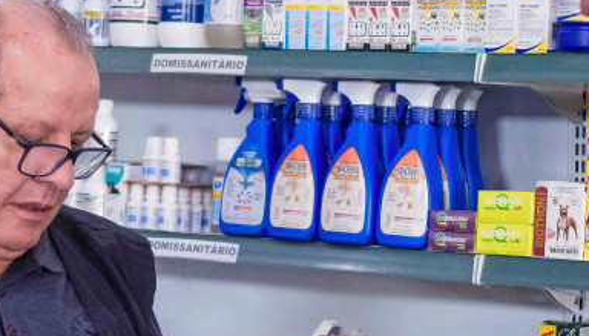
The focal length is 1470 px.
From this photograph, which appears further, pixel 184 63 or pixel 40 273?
pixel 184 63

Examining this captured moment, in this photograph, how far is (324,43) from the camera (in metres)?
3.11

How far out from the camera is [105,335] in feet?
7.06

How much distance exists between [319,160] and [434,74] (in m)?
0.40

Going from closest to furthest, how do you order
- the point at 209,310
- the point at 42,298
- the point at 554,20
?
the point at 42,298 < the point at 554,20 < the point at 209,310

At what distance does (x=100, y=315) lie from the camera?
2171 millimetres

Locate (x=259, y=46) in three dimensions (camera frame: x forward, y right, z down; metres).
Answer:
(3.24, -0.08, -0.27)

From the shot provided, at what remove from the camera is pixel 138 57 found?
11.0 feet

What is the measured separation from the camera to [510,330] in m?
3.41

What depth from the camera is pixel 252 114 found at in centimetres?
368

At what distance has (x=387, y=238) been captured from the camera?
10.2ft

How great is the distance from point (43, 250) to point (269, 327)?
1648 mm

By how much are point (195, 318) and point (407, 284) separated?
2.10ft

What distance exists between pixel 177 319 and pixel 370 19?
1.21 meters

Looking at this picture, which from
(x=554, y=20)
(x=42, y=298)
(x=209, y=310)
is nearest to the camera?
(x=42, y=298)

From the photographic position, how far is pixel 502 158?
3385mm

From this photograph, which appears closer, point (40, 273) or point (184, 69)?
point (40, 273)

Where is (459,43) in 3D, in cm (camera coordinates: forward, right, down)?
(300, 34, -25)

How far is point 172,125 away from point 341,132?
744 millimetres

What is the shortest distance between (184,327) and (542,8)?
1473 millimetres

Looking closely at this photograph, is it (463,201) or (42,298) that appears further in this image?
(463,201)

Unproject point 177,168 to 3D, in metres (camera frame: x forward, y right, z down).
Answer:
(3.42, -0.27, 0.00)

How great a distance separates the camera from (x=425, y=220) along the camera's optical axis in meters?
3.07
